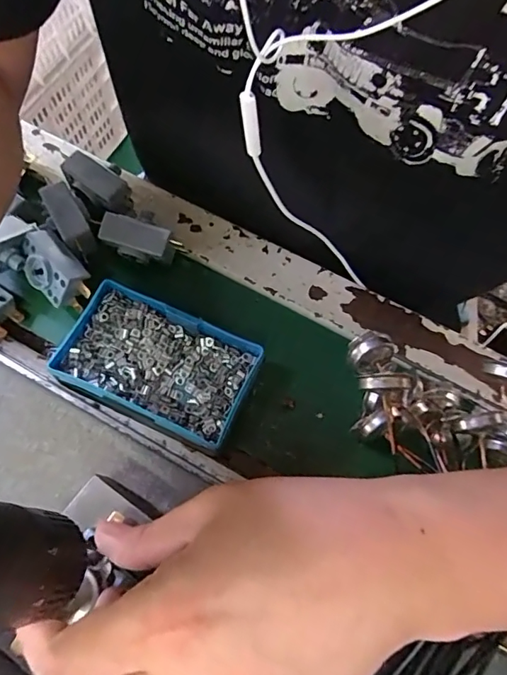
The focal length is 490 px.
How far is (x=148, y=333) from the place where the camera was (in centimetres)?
31.7

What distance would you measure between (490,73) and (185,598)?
0.233 m

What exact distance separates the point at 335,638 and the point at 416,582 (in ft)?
0.100

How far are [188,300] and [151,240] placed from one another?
0.054 m

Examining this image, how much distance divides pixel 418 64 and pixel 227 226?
0.176 meters

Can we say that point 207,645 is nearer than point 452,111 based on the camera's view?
Yes

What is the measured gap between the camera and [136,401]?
30.2 centimetres

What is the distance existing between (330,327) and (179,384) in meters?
0.109

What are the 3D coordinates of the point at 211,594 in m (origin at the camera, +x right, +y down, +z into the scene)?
(-0.013, 0.080, 0.151)

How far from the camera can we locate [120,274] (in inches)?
13.73

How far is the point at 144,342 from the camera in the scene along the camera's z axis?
31.6cm

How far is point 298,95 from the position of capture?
26.1 centimetres

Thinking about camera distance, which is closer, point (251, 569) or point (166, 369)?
point (251, 569)

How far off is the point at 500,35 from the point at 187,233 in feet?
0.731

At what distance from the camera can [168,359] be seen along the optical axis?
1.033 feet

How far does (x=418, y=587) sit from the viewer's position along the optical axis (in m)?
0.154

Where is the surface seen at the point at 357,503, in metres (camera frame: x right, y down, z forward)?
(0.037, 0.058, 0.171)

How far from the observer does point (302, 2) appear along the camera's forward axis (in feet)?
0.721

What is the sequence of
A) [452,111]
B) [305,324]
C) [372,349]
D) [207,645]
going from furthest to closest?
[305,324] → [372,349] → [452,111] → [207,645]

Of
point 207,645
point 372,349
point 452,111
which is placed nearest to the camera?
point 207,645

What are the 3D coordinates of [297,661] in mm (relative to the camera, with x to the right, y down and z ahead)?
(14, 100, 149)

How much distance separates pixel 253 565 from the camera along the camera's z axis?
15.4 cm

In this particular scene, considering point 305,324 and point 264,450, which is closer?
point 264,450
